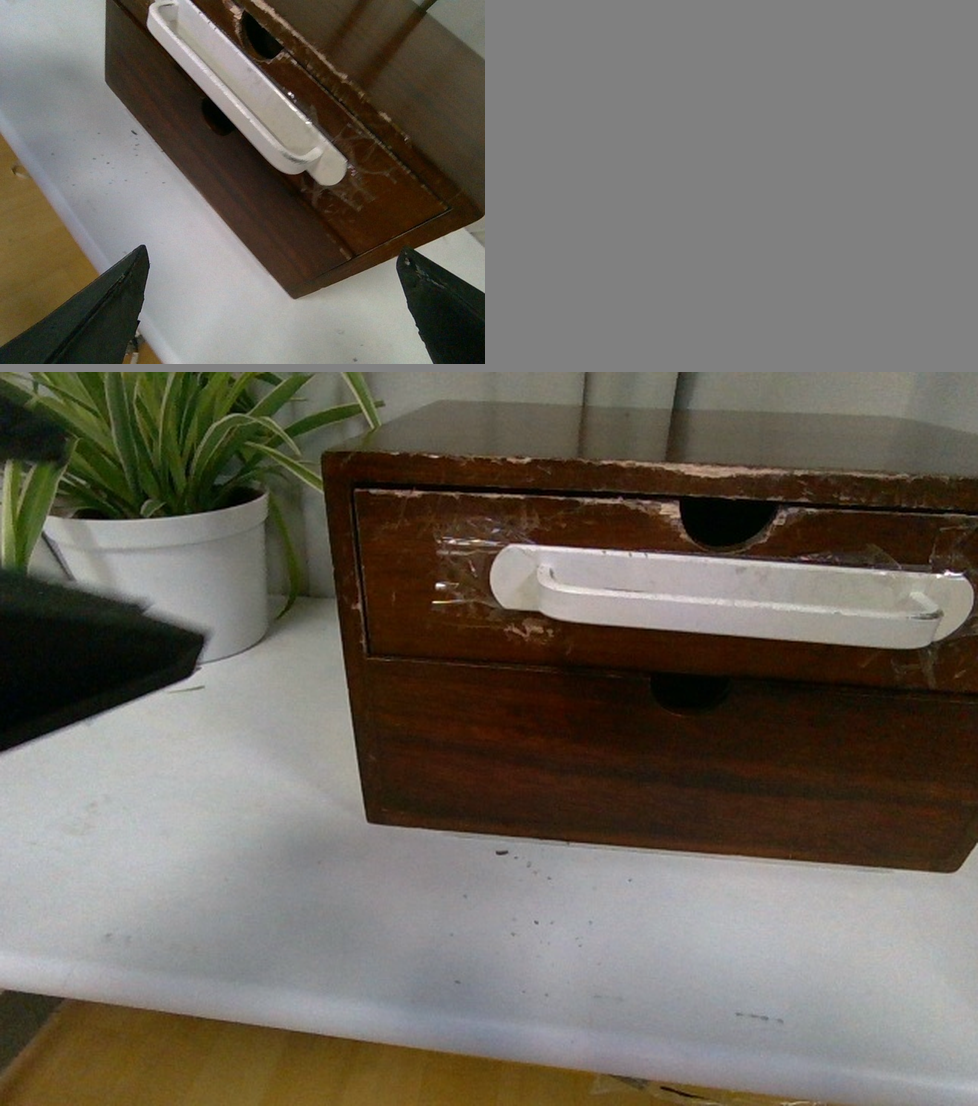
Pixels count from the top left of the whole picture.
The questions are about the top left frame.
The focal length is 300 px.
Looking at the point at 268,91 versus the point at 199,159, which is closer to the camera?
the point at 268,91

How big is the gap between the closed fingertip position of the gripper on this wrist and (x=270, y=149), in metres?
0.105

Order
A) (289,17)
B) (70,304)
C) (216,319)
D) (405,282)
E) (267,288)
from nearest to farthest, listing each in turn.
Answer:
(70,304)
(405,282)
(289,17)
(216,319)
(267,288)

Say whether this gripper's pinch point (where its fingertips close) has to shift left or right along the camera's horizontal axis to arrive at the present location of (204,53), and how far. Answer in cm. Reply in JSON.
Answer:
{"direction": "left", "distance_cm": 3.7}

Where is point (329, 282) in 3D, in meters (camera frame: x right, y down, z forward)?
(0.077, 0.087, 0.269)

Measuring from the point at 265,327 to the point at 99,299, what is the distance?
0.857ft

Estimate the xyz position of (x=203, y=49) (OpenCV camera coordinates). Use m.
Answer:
(-0.030, -0.104, 0.230)

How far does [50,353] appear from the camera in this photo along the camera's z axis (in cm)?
5.8

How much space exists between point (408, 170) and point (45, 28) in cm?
47.9

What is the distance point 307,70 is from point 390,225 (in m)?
0.116

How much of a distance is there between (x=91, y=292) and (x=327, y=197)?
181 mm

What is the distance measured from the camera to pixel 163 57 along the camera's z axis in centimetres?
27.6

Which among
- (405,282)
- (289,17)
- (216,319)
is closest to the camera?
(405,282)

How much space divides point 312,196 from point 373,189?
0.163 feet

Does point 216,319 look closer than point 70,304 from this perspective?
No

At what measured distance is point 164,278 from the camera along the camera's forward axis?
28.9 cm

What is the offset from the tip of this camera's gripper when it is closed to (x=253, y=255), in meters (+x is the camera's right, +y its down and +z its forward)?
(0.004, 0.056, 0.234)

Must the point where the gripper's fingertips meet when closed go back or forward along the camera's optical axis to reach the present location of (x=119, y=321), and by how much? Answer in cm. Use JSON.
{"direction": "back", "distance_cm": 2.0}

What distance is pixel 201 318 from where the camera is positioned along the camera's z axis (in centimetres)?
28.3

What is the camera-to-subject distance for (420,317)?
88 millimetres

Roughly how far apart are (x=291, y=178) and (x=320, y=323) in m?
0.182

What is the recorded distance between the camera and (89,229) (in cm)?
28.8

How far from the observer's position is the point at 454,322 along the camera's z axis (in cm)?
7.6

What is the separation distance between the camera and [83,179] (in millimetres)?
313

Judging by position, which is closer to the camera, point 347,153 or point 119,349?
point 119,349

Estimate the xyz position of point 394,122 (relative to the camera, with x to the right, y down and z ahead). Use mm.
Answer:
(88, -36, 173)

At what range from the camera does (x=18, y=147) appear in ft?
1.012
